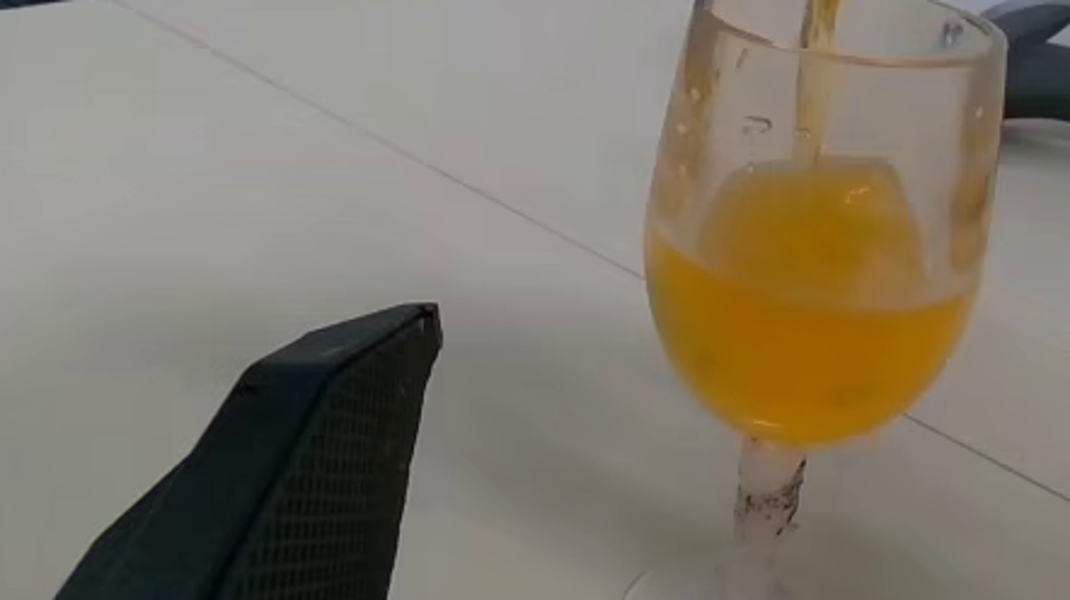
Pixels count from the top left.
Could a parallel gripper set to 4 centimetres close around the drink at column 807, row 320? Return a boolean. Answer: false
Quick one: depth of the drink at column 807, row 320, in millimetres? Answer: I'd estimate 175 millimetres.
